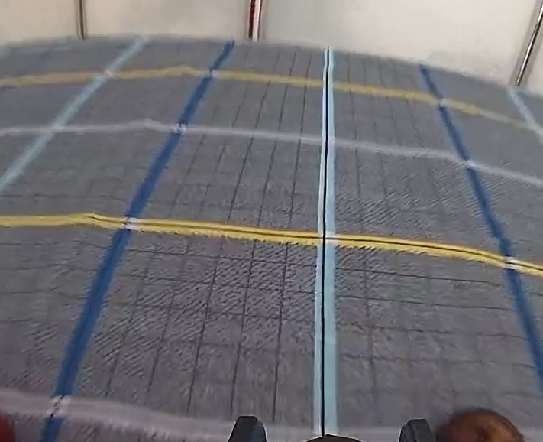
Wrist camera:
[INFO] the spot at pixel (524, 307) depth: 21.1 cm
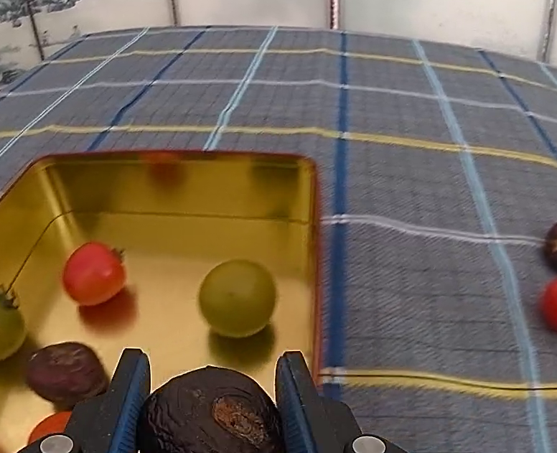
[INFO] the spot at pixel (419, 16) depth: 84.3 cm
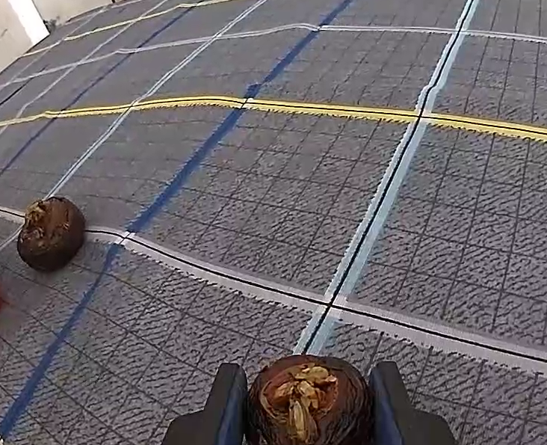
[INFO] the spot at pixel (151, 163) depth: 24.9 cm
